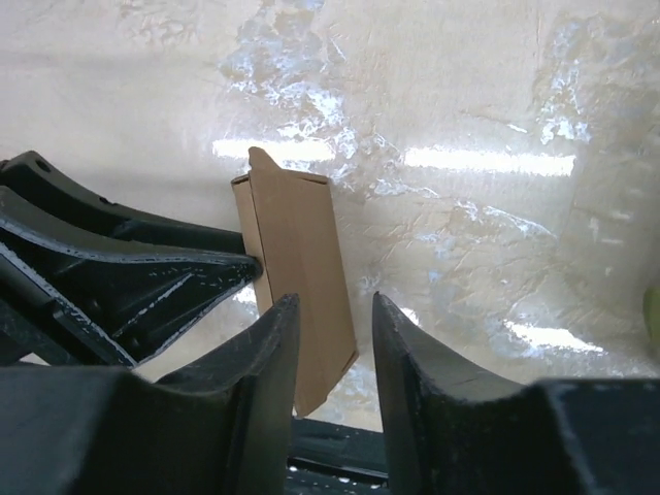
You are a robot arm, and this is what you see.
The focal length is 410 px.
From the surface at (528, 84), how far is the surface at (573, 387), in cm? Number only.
27.8

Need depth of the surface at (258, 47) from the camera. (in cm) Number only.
30.0

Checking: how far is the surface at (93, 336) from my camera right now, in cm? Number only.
18.8

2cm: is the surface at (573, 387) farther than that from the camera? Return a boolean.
true

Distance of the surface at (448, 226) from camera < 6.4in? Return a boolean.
false

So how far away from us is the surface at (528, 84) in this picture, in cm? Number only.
26.0

